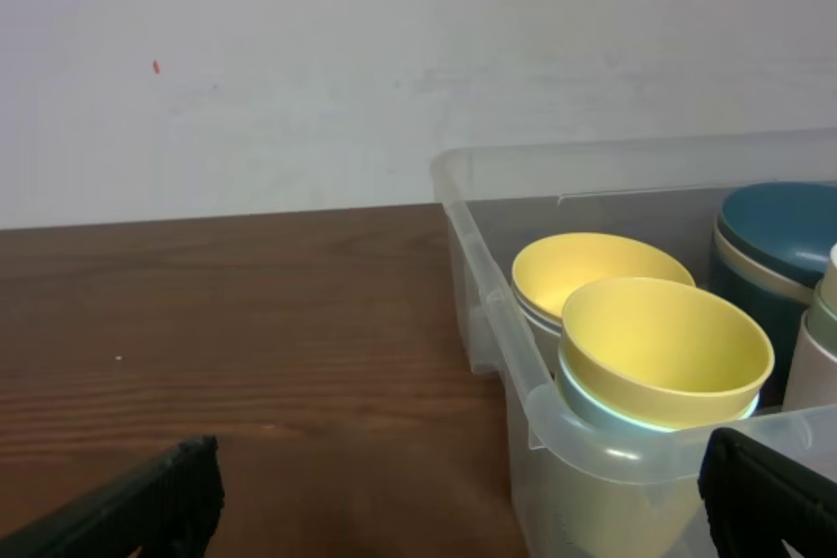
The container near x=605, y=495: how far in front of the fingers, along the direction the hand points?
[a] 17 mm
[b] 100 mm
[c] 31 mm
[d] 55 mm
d
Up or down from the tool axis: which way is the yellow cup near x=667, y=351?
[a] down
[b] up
a
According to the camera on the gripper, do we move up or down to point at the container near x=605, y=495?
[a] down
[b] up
a
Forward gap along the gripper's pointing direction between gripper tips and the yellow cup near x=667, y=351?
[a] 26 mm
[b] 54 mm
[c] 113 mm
c
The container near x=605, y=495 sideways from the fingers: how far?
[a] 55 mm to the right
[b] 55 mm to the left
a
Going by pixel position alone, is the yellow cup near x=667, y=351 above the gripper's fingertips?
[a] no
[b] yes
b
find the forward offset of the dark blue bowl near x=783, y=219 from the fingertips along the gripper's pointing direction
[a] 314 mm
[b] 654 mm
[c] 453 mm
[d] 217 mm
a
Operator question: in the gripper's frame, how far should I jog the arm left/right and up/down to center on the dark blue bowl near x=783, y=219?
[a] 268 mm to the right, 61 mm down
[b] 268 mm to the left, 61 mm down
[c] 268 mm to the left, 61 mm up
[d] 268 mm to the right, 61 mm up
a
